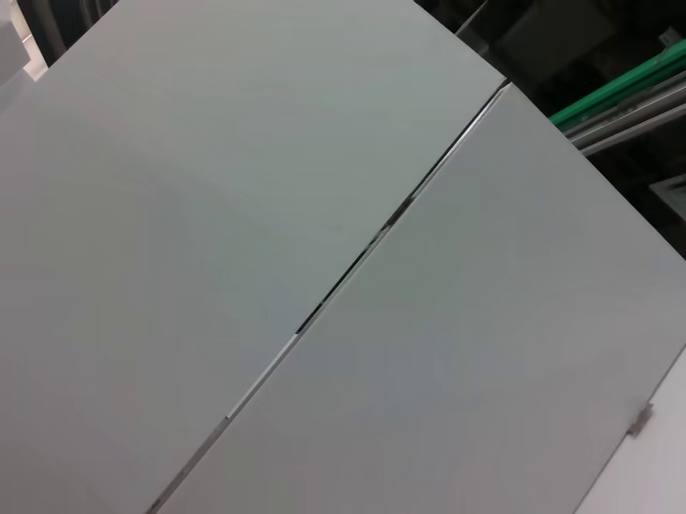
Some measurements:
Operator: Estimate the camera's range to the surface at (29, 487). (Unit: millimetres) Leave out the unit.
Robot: 630
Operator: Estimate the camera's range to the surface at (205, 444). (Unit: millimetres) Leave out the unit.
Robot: 676
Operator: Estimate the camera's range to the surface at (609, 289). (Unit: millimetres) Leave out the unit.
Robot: 816
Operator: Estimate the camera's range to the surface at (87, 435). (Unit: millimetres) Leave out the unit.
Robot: 647
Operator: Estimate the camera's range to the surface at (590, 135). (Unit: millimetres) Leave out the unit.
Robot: 2695
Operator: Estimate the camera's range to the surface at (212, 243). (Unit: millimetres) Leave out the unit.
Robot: 697
